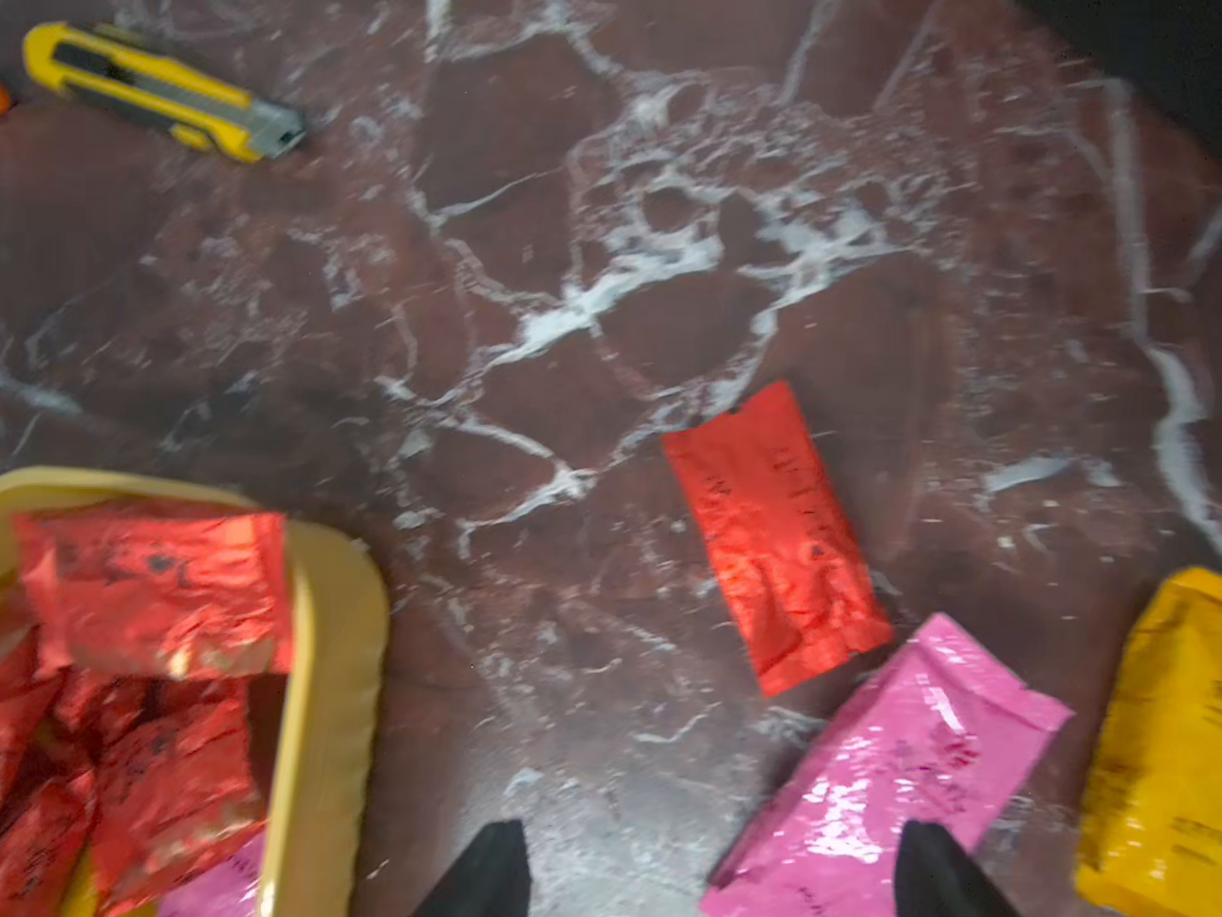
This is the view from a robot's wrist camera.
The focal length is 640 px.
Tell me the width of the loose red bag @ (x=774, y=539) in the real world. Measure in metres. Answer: 0.054 metres or so.
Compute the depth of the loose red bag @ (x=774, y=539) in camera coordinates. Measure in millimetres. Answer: Somewhere near 237 millimetres.
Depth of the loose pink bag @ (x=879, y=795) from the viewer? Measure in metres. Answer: Roughly 0.214 metres.
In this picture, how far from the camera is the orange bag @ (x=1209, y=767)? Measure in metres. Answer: The depth is 0.205 metres.
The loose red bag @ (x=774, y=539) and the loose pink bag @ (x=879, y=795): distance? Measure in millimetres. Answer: roughly 88 millimetres
